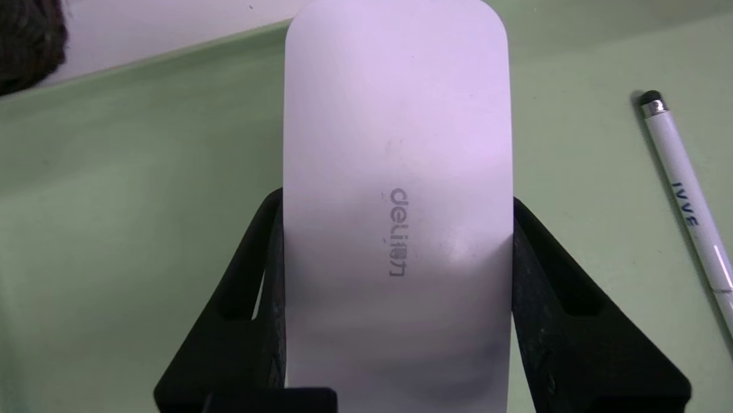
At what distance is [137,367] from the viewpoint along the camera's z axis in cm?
18.3

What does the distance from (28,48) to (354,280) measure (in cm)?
17.8

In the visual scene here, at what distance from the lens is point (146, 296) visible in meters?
0.18

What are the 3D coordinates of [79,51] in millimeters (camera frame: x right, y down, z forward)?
(-144, -78, 193)

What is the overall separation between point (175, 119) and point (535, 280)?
0.17 m

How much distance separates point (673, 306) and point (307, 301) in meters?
0.17

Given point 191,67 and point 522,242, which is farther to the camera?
point 191,67

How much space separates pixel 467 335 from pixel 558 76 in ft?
0.43

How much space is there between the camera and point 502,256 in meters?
0.11

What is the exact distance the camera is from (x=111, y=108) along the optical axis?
0.19 meters

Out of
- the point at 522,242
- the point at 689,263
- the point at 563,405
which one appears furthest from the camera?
the point at 689,263

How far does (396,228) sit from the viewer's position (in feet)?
0.37

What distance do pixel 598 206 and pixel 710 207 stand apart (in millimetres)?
49

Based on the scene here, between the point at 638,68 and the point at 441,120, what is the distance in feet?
0.42

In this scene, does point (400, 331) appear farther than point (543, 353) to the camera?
Yes

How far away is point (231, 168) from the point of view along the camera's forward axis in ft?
0.60

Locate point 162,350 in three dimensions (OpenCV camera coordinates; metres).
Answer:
(-0.097, 0.068, 0.182)

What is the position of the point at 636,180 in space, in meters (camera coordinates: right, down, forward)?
(0.122, -0.012, 0.177)

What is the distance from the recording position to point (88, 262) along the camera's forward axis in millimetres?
185

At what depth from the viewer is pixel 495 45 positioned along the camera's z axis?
11.2 cm

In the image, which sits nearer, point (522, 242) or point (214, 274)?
point (522, 242)

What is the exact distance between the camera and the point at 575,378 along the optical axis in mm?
76

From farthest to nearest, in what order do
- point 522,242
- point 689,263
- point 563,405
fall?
point 689,263 → point 522,242 → point 563,405
